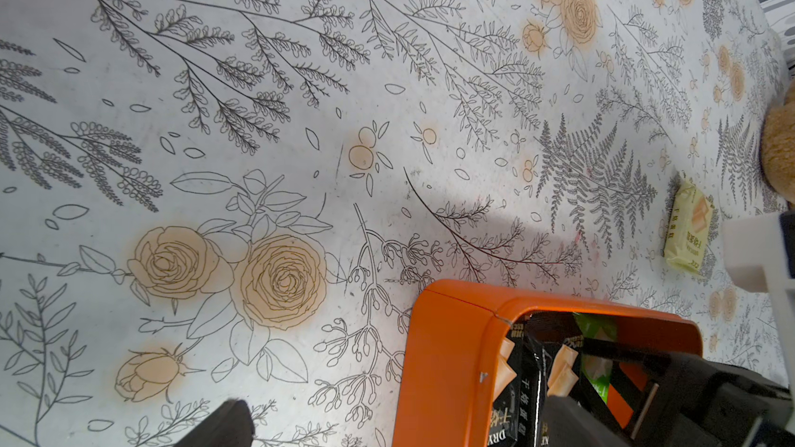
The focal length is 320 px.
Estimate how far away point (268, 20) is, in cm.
13.5
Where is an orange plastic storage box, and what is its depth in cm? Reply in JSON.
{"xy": [462, 317], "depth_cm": 13.5}
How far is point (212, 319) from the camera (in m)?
0.13
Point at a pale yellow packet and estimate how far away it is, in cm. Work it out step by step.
Position in the image: (692, 209)
Edge pixels: (681, 268), (696, 187)
Size in the image = √((696 - 681)² + (268 - 187)²) = 82 px
True size ≈ 7.0 cm
Depth = focal length · true size / size in the image = 320 · 7.0 / 82 = 27.3 cm
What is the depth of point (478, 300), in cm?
13.5
